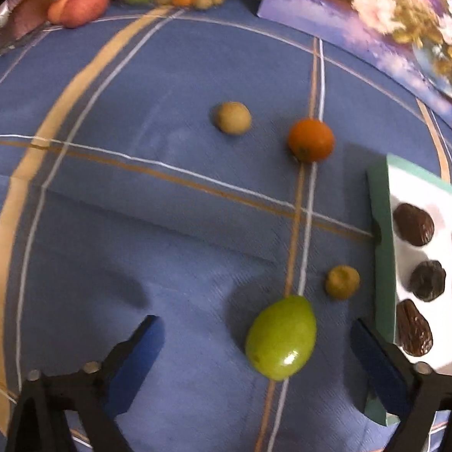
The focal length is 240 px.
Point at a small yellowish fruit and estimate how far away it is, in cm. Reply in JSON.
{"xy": [342, 282], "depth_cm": 15.0}
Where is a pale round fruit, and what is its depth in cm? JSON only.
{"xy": [233, 118], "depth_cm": 14.9}
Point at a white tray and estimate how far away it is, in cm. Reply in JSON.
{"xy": [381, 286], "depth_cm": 16.6}
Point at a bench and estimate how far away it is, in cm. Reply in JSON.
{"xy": [137, 217], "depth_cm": 13.7}
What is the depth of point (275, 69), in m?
0.19
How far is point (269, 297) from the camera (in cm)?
15.2
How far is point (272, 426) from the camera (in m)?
0.14
